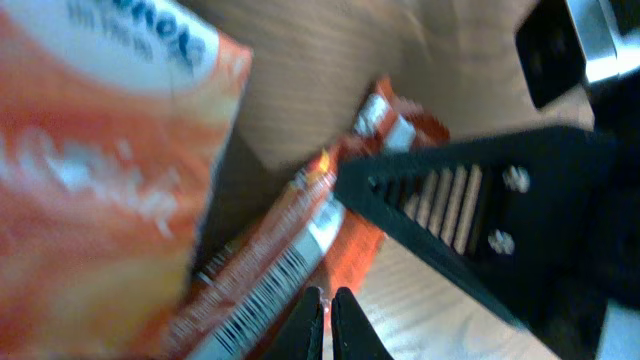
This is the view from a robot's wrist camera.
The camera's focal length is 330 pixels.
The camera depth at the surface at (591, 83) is 0.120 m.
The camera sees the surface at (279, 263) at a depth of 0.111 m.
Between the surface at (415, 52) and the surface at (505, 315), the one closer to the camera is the surface at (505, 315).
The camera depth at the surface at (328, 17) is 0.131 m.
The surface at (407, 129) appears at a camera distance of 0.142 m.
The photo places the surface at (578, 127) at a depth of 0.098 m.
